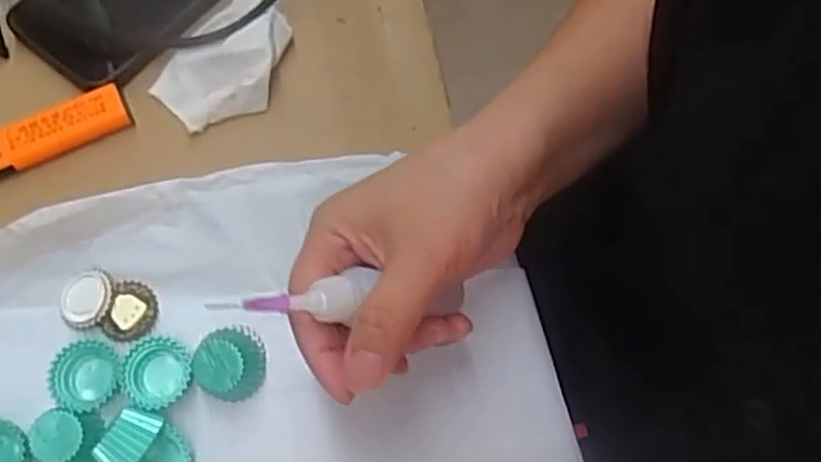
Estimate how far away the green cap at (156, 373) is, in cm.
34.3
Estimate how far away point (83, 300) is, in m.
0.355
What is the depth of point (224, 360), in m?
0.330
